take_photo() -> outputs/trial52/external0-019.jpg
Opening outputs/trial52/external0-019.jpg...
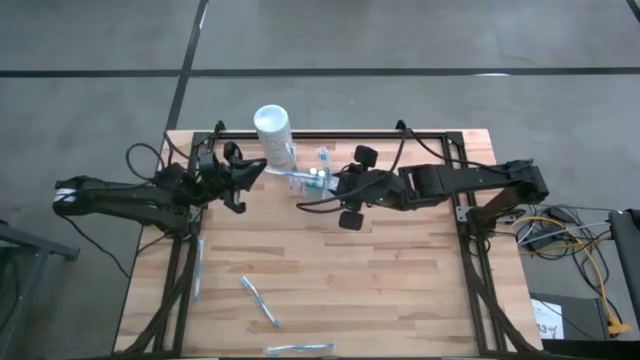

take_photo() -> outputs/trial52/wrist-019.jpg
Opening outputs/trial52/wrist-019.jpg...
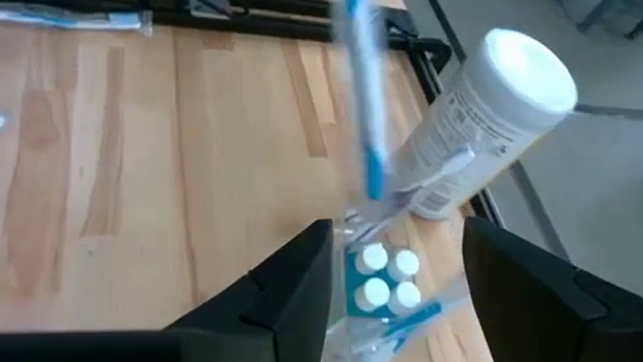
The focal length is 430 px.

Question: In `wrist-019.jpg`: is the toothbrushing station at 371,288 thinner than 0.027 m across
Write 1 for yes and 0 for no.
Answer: 0

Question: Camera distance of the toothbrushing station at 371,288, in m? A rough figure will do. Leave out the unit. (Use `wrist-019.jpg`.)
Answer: 0.34

